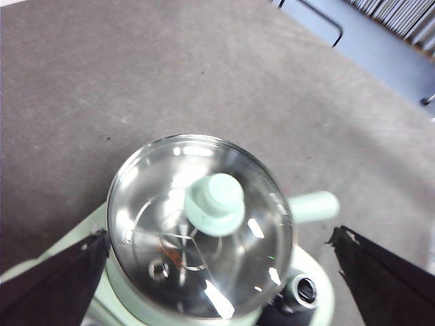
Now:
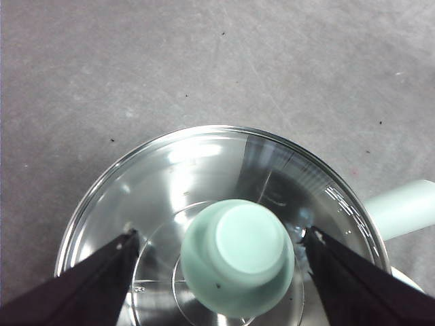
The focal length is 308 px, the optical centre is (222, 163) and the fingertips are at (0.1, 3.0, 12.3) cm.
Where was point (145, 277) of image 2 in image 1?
[143, 224]
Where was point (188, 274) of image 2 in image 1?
[186, 211]
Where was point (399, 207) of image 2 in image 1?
[307, 204]
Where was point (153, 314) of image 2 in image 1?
[145, 249]
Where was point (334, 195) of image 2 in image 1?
[269, 189]
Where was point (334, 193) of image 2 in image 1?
[269, 188]
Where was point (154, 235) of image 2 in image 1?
[152, 200]
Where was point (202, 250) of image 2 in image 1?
[196, 198]
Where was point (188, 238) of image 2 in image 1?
[187, 193]
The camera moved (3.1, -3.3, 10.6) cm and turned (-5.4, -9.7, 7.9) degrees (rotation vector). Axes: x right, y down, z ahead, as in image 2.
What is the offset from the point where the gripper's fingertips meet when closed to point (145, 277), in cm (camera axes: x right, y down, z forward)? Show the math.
Match in image 1: (143, 224)
Lens distortion: small
With the camera's turn undone = (143, 224) rotated by (5.4, 9.7, -7.9) degrees = (204, 199)
Disparity in y = 199 - 277 = -78 px
Pixels from centre = 199 - 163 = 36 px
Depth = (focal length * move down - pixels from centre * move ahead) / disparity = (308 * (-3.3) - 36 * 10.6) / (-78) = (-1016.4 - 381.6) / (-78) = -1398 / (-78) = 17.9 cm
Right of the camera = (x - centre x) * depth / focal length = (145 - 222) * 17.9 / 308 = -4.5 cm
Down from the camera = (y - centre y) * depth / focal length = (277 - 163) * 17.9 / 308 = 6.6 cm
From the fingertips = (right, down, depth) - fingertips = (-4.5, 6.6, 17.9) - (0.1, 3.0, 12.3) = (-4.6, 3.6, 5.6) cm
Would closing now pinch that exact spot? no
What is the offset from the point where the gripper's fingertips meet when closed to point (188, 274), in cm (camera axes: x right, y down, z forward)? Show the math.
Match in image 1: (186, 211)
Lens distortion: small
With the camera's turn undone = (186, 211) rotated by (5.4, 9.7, -7.9) degrees = (243, 182)
Disparity in y = 182 - 274 = -92 px
Pixels from centre = 182 - 163 = 19 px
Depth = (focal length * move down - pixels from centre * move ahead) / disparity = (308 * (-3.3) - 19 * 10.6) / (-92) = (-1016.4 - 201.4) / (-92) = -1217.8 / (-92) = 13.2 cm
Right of the camera = (x - centre x) * depth / focal length = (188 - 222) * 13.2 / 308 = -1.5 cm
Down from the camera = (y - centre y) * depth / focal length = (274 - 163) * 13.2 / 308 = 4.8 cm
From the fingertips = (right, down, depth) - fingertips = (-1.5, 4.8, 13.2) - (0.1, 3.0, 12.3) = (-1.6, 1.8, 0.9) cm
Would closing now pinch that exact spot? no
